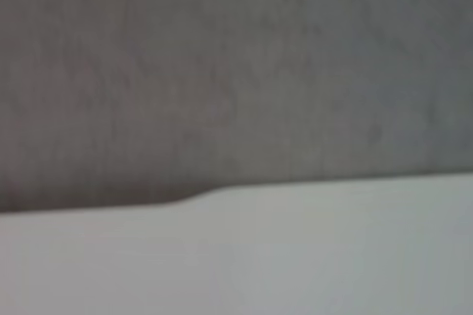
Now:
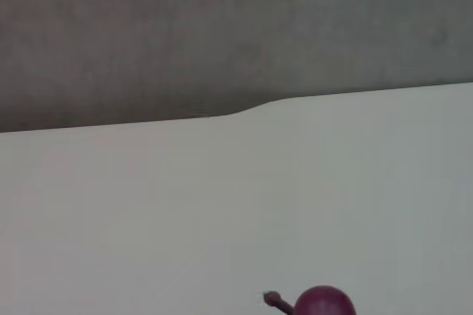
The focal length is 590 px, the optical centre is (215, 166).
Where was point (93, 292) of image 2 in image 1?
out of view
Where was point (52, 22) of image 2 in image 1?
out of view
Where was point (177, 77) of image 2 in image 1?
[123, 165]
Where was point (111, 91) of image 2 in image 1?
[57, 177]
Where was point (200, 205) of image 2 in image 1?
[137, 302]
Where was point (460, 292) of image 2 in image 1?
out of view
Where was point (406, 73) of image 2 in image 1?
[343, 166]
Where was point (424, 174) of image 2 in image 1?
[358, 271]
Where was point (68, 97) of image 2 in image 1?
[13, 182]
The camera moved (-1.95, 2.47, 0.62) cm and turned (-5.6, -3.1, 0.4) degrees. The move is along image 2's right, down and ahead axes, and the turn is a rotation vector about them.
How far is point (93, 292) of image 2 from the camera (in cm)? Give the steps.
In image 1: out of view, so can't triangulate
Depth ≈ 33.2 cm
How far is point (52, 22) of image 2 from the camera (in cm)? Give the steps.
In image 1: out of view, so can't triangulate
Depth ≈ 49.0 cm
